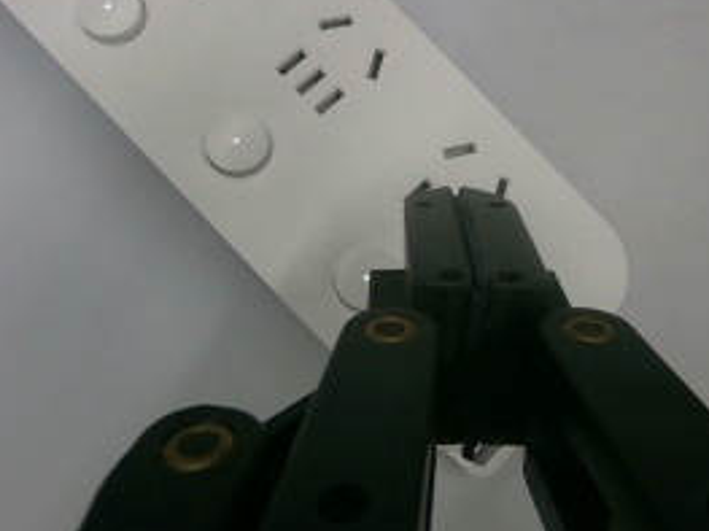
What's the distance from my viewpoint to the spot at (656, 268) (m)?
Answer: It's 0.163 meters away.
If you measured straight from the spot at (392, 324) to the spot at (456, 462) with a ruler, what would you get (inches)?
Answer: I'd say 3.5 inches.
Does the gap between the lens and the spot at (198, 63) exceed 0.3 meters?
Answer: nope
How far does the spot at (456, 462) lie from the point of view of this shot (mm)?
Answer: 156 millimeters.
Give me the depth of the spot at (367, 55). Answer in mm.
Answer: I'd estimate 138 millimeters.
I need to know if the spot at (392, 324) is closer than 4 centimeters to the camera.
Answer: nope
